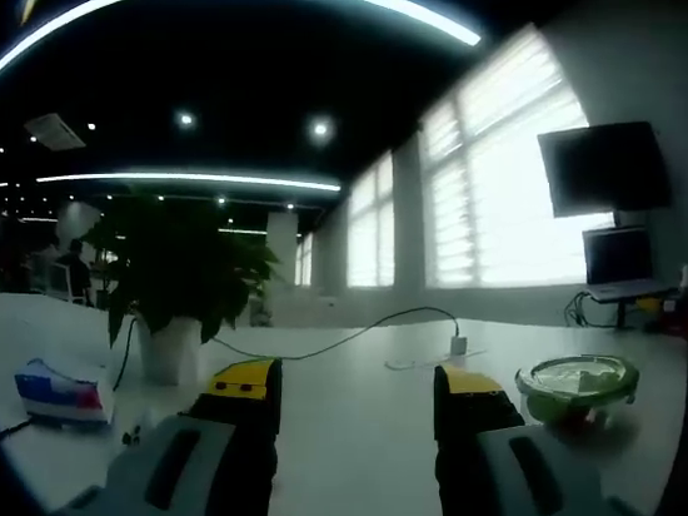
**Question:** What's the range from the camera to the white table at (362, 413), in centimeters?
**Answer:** 33 cm.

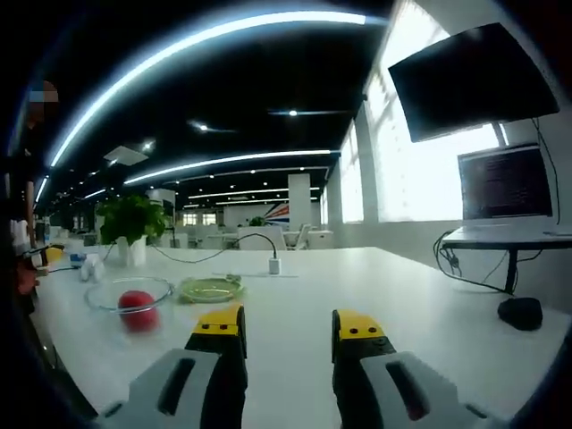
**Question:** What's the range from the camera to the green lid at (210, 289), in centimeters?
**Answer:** 42 cm.

